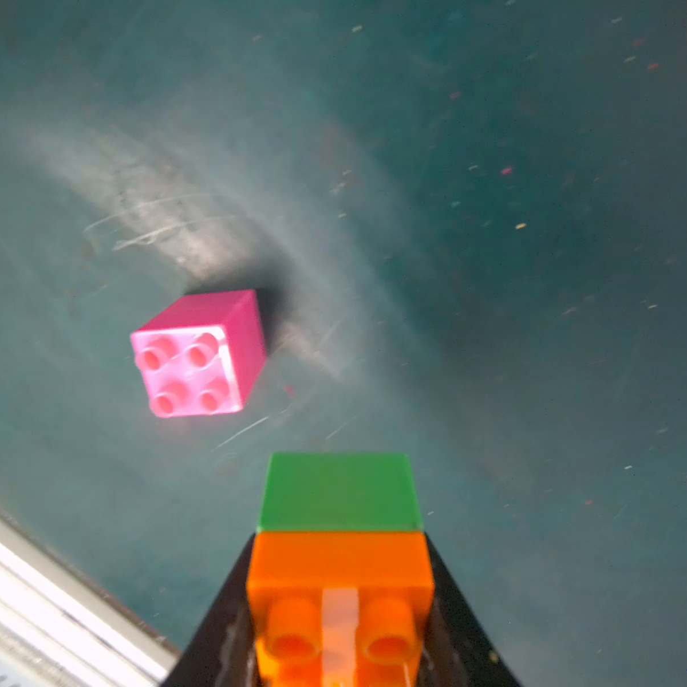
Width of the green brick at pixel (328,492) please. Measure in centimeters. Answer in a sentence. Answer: The span of the green brick at pixel (328,492) from edge to edge is 1.6 cm.
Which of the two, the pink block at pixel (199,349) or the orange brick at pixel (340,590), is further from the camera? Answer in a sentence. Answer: Measured from the camera, the farther of the pink block at pixel (199,349) and the orange brick at pixel (340,590) is the pink block.
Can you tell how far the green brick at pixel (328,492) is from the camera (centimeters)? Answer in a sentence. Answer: Along the camera's viewing axis, the green brick at pixel (328,492) is 8.3 cm out.
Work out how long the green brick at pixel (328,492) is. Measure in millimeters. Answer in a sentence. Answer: Taking its longest dimension, the green brick at pixel (328,492) measures about 32 mm.
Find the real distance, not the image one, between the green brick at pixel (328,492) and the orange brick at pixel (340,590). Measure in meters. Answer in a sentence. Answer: The straight-line distance between the green brick at pixel (328,492) and the orange brick at pixel (340,590) is 0.018 m.
